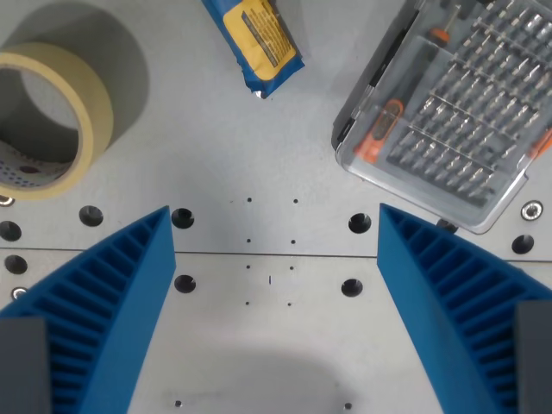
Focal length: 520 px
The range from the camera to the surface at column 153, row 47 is 13.9 inches.
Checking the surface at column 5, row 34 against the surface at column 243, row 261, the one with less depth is the surface at column 5, row 34.
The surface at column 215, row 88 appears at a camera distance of 14.4 inches.
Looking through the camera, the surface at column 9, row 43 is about 13.8 inches away.
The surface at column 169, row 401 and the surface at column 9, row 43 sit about 12.9 inches from each other.
